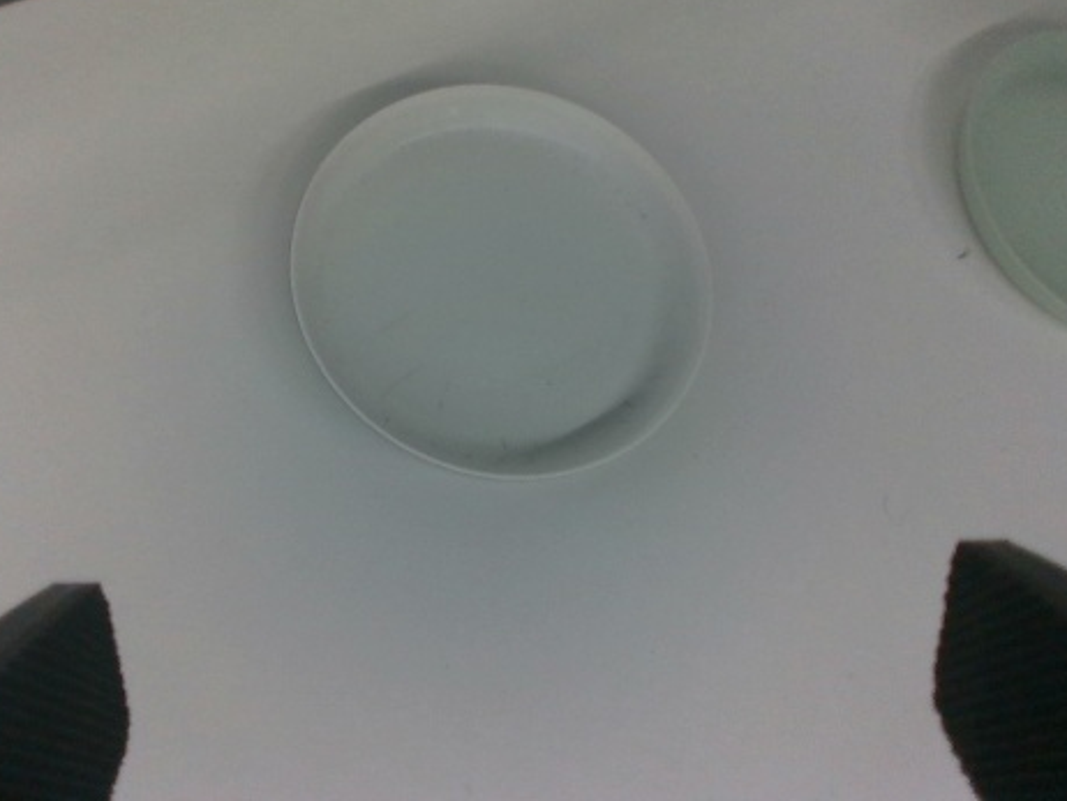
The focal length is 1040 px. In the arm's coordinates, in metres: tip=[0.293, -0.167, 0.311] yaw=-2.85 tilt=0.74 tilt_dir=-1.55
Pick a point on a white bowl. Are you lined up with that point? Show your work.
White bowl: at (500, 275)
Where the gripper would land if lowered straight down: (326, 720)
Gap right in the image ≈ 0.076 m
Gap up in the image ≈ 0.191 m
Image right, in the arm's axes = (cos(yaw), sin(yaw)) = (cos(-2.85), sin(-2.85)) = (-0.958, -0.287)
Image up, in the arm's axes = (-sin(yaw), cos(yaw)) = (0.287, -0.958)
Move = gap right × image right + gap up × image up = 0.076 × (-0.958, -0.287) + 0.191 × (0.287, -0.958) = (-0.018, -0.205) m
Target = tip + move = (0.293, -0.167) + (-0.018, -0.205) = (0.275, -0.372) m
Distance to move = √((-0.018)² + (-0.205)²) = 0.206 m
Lined up (within 0.02 m)? 0.206 ≥ 0.02, so no
